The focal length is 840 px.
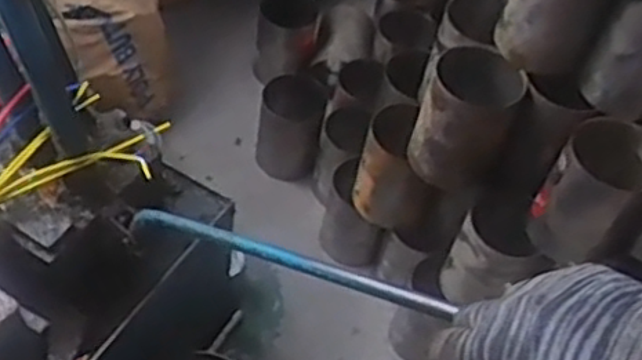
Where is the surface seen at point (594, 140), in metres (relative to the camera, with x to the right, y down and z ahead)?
(0.262, -0.038, 0.834)

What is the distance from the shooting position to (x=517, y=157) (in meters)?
0.88

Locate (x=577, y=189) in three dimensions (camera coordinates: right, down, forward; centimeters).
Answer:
(24.2, 1.0, 81.6)

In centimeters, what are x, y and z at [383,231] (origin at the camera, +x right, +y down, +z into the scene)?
(7.9, 6.6, 108.6)

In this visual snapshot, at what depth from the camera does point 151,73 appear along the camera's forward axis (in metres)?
1.21

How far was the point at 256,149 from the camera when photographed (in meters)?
1.25

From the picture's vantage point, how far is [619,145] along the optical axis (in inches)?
32.50

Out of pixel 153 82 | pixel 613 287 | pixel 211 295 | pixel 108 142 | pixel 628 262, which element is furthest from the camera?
pixel 153 82

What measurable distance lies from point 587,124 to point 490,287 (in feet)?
0.67

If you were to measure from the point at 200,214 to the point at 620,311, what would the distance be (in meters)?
0.54

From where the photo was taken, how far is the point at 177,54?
1.33 meters

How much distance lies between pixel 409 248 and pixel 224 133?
38.0cm

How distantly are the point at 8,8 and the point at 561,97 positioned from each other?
21.11 inches

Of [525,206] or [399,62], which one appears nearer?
[525,206]

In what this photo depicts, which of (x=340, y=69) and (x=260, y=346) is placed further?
(x=340, y=69)

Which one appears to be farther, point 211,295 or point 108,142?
point 211,295

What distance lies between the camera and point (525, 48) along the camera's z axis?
2.819 feet

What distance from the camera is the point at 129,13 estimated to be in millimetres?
1147

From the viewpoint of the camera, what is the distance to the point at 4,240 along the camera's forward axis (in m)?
0.71

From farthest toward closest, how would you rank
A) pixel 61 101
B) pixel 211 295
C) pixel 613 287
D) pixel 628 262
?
pixel 211 295, pixel 628 262, pixel 61 101, pixel 613 287

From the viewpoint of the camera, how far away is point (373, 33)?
132.6cm

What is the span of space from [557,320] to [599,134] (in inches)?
18.24

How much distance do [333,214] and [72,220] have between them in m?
0.45
